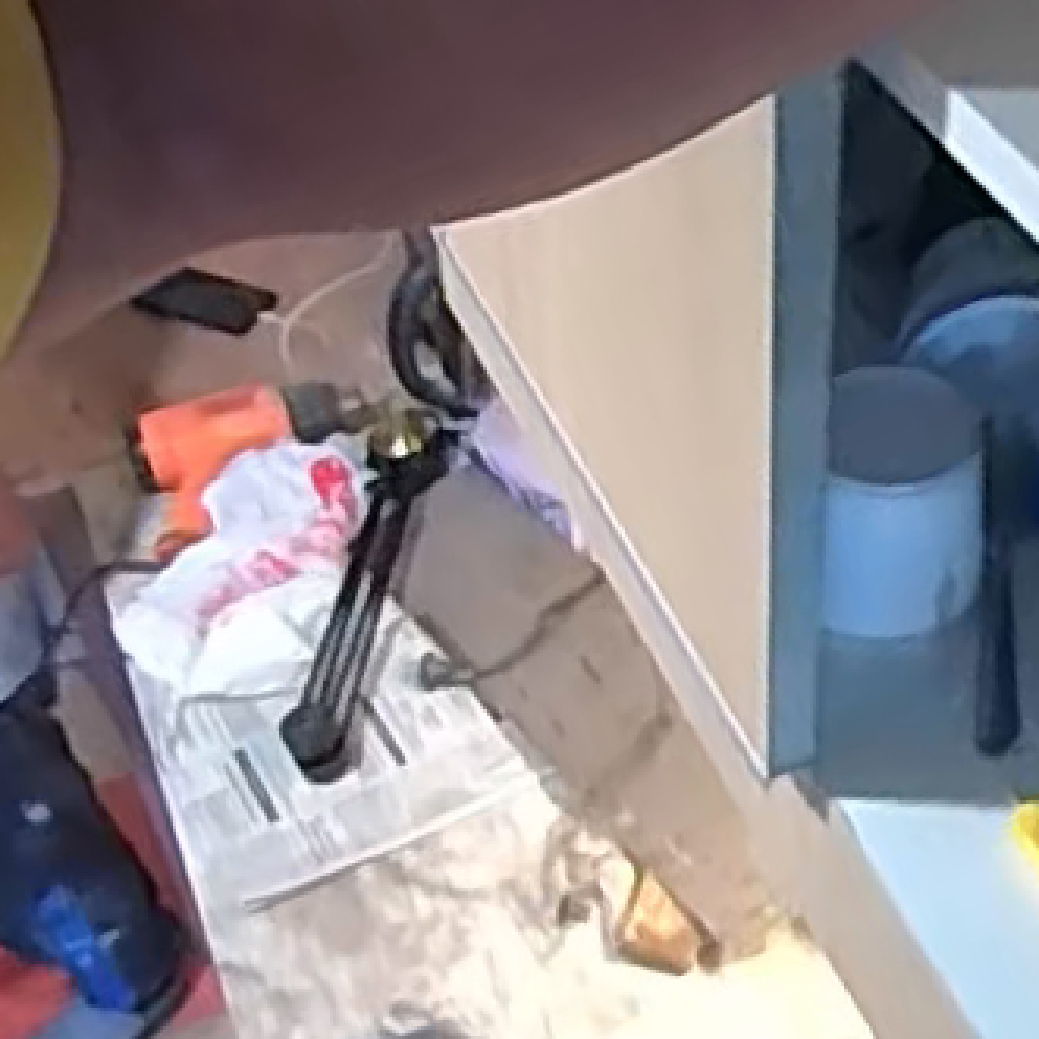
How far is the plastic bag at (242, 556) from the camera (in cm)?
174.8
